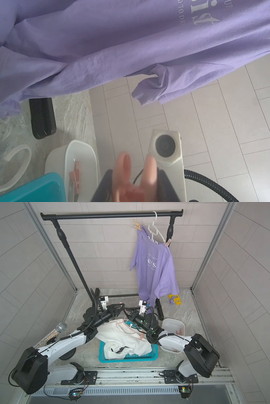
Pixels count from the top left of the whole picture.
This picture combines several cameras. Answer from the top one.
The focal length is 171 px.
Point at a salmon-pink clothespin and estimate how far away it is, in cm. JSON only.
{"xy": [133, 199], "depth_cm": 7.7}
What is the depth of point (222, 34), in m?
0.314
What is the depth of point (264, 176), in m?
0.656
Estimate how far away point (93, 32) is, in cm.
35.2
